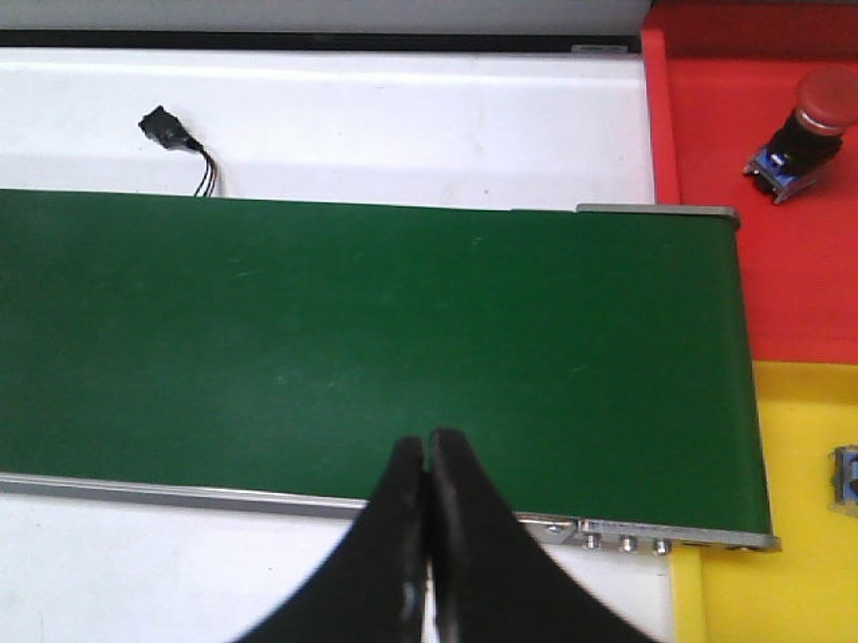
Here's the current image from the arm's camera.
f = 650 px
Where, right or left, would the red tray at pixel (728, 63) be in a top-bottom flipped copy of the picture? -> right
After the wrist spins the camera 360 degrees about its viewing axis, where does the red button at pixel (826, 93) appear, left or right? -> right
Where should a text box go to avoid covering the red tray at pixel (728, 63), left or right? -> left
